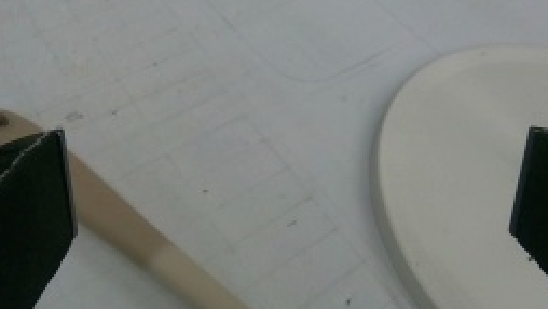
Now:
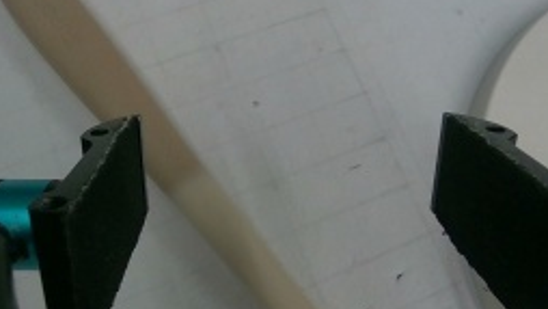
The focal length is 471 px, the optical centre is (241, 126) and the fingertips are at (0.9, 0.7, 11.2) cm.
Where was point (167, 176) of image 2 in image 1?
[140, 252]
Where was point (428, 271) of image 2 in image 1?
[370, 292]
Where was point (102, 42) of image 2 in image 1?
[78, 164]
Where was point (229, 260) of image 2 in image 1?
out of view
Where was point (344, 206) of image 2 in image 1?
[291, 255]
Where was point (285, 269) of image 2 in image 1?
out of view
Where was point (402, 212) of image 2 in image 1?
[338, 250]
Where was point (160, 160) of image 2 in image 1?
[132, 242]
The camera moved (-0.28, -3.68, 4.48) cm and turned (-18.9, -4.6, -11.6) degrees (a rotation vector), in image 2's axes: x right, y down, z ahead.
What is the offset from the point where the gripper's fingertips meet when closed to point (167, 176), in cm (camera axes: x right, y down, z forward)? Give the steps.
In image 1: (140, 252)
Lens distortion: small
Without the rotation = (140, 252) rotated by (18.9, 4.6, 11.6) degrees = (174, 76)
Parallax in y = 76 - 176 = -100 px
Pixels from centre = 76 - 126 = -50 px
Depth = (focal length × move down - pixels from centre × move ahead) / parallax = (471 × (-3.68) - (-50) × 4.48) / (-100) = (-1733.28 - (-224)) / (-100) = -1509.28 / (-100) = 15.1 cm
Right of the camera = (x - centre x) × depth / focal length = (167 - 241) × 15.1 / 471 = -2.4 cm
Down from the camera = (y - centre y) × depth / focal length = (176 - 126) × 15.1 / 471 = 1.6 cm
Offset = (right, down, depth) - fingertips = (-2.4, 1.6, 15.1) - (0.9, 0.7, 11.2) = (-3.3, 0.9, 3.9) cm
Would the fingertips close on that exact spot? no
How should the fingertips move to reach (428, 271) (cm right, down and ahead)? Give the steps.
In image 1: (370, 292)
Lens distortion: small
Without the rotation = (370, 292) rotated by (18.9, 4.6, 11.6) degrees = (382, 158)
Parallax in y = 158 - 271 = -113 px
Pixels from centre = 158 - 126 = 32 px
Depth = (focal length × move down - pixels from centre × move ahead) / parallax = (471 × (-3.68) - 32 × 4.48) / (-113) = (-1733.28 - 143.36) / (-113) = -1876.64 / (-113) = 16.6 cm
Right of the camera = (x - centre x) × depth / focal length = (428 - 241) × 16.6 / 471 = 6.6 cm
Down from the camera = (y - centre y) × depth / focal length = (271 - 126) × 16.6 / 471 = 5.1 cm
Offset = (right, down, depth) - fingertips = (6.6, 5.1, 16.6) - (0.9, 0.7, 11.2) = (5.7, 4.4, 5.4) cm
Would the fingertips close on that exact spot? no
